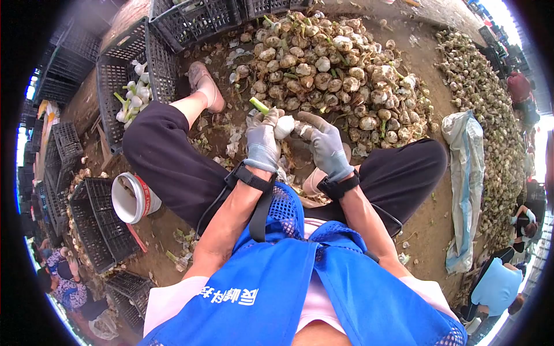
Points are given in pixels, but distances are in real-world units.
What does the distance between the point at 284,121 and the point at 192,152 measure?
0.645ft

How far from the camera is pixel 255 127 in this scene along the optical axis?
336 mm

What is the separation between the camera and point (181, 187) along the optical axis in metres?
0.282

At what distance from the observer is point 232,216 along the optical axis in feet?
0.972

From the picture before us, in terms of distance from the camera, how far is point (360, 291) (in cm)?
13.8

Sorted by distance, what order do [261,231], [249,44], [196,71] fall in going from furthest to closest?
[249,44] > [196,71] > [261,231]

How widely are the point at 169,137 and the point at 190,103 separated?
0.675ft

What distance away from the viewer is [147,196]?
532 mm

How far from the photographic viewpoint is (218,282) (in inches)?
6.81

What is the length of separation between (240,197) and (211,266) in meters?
0.132

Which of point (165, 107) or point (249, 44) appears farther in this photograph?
point (249, 44)

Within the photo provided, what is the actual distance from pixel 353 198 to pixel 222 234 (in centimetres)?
24.8

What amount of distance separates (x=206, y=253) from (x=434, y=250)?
1.110 meters

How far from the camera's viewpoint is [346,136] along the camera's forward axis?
66.2cm

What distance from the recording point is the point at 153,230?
651mm

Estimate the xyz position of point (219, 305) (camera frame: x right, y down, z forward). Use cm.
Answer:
(-7.2, 13.9, 13.5)

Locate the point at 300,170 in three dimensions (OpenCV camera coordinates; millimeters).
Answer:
(43, 1, 672)

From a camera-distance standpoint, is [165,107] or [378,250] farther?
[165,107]

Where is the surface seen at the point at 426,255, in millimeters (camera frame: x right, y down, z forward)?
(758, 468, 682)

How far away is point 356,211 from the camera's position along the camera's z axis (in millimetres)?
318

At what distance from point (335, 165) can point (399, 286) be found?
23.4 centimetres

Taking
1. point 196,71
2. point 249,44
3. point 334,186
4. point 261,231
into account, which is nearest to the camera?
point 261,231
